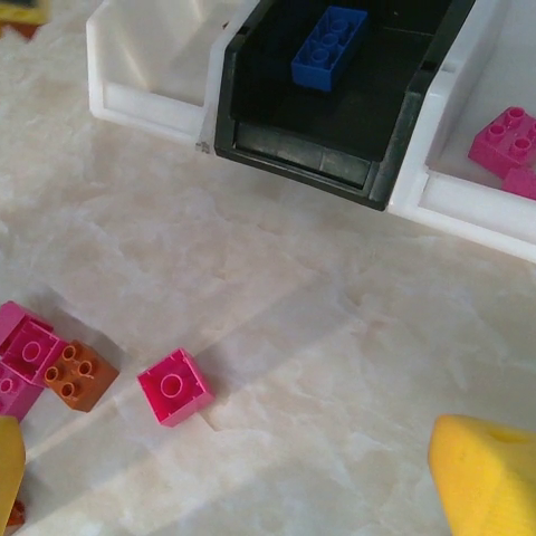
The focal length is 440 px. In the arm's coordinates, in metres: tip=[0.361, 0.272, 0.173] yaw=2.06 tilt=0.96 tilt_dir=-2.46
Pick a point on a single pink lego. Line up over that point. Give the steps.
Single pink lego: pixel (175, 386)
Going straight down, the gripper lands at: (306, 475)
Error right in the image ≈ -0.067 m
Error up in the image ≈ 0.046 m
Image right, in the arm's axes = (cos(yaw), sin(yaw)) = (cos(2.06), sin(2.06)) = (-0.470, 0.883)
Image up, in the arm's axes = (-sin(yaw), cos(yaw)) = (-0.883, -0.470)
Move = error right * image right + error up * image up = -0.067 * (-0.470, 0.883) + 0.046 * (-0.883, -0.470) = (-0.009, -0.081) m
Target = tip + move = (0.361, 0.272) + (-0.009, -0.081) = (0.352, 0.191) m
Length of the move = sqrt((-0.009)^2 + (-0.081)^2) = 0.081 m
Lined up to begin with (within 0.02 m)? 0.081 >= 0.02, so no
